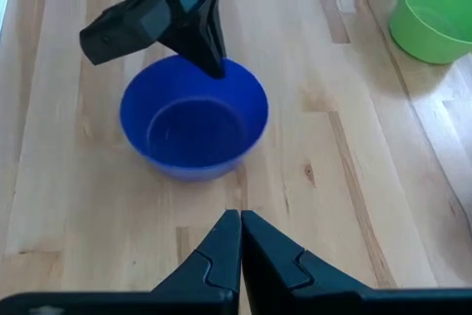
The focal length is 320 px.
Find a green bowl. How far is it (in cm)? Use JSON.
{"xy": [442, 38], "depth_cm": 33.6}
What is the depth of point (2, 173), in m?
0.263
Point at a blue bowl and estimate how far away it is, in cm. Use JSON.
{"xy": [193, 116], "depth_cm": 29.5}
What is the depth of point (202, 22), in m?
0.238
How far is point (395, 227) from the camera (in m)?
0.286
